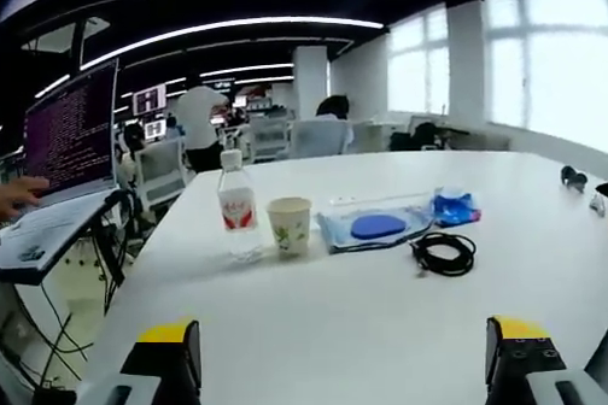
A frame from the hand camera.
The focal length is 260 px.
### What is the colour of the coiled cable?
Black

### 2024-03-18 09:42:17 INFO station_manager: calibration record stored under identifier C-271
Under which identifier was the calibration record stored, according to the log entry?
C-271

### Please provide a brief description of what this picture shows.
The picture shows an office in which a white table holds several everyday items, with gripper jaws in the foreground and people and chairs in the background.

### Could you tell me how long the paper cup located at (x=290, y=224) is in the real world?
about 10.2 cm

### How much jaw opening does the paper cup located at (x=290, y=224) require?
about 6.0 cm

